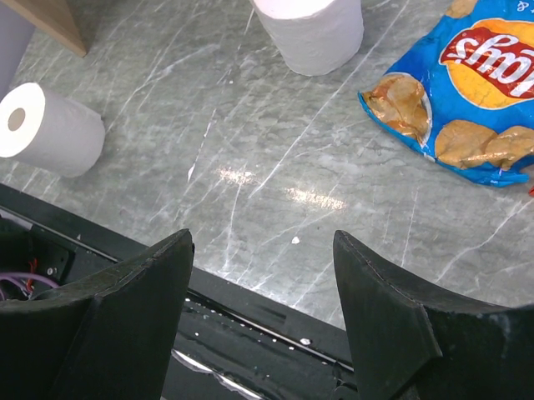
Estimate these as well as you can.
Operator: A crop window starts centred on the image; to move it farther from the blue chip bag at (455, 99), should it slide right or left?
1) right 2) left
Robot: 2
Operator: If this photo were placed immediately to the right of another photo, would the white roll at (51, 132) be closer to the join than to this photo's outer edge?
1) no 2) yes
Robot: 2
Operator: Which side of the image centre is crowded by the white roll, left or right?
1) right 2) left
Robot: 2
